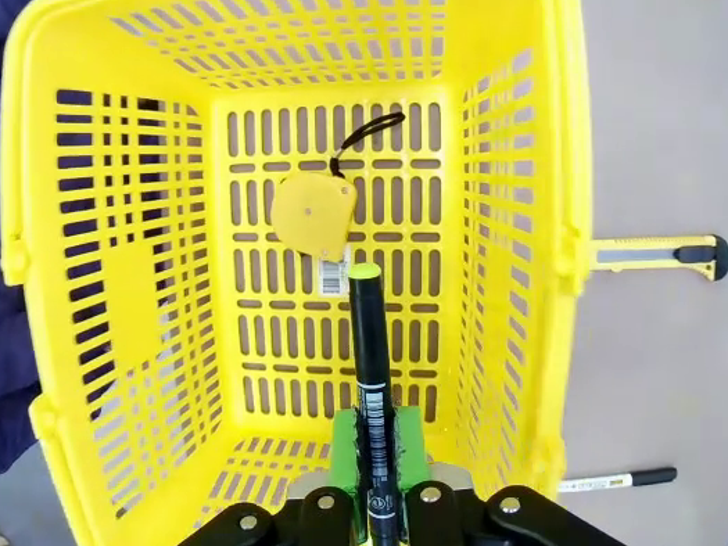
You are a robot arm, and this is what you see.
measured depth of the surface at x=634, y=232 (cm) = 35.2
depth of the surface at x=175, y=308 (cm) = 33.2
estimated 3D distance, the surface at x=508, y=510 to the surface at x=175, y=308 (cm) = 28.7
